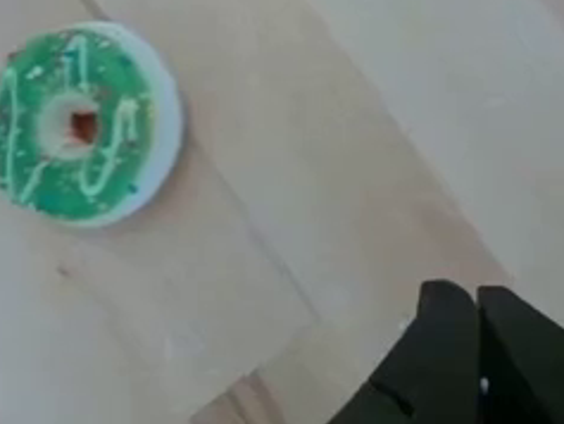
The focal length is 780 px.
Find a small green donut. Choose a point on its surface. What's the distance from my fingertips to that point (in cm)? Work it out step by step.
Where the fingertips would meet: pixel (475, 313), depth ~ 10.9 cm
Small green donut: pixel (82, 108), depth ~ 18.2 cm
Forward = object depth - fingertip depth = 18.2 - 10.9 = 7.3 cm
Right of the fingertips ~ -8.6 cm
Down from the fingertips ~ -3.6 cm
Total distance = sqrt(forward**2 + right**2 + down**2) = sqrt(7.3**2 + (-8.6)**2 + (-3.6)**2) = 11.8 cm
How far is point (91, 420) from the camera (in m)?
0.198
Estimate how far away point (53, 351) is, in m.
0.200
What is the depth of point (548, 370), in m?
0.078
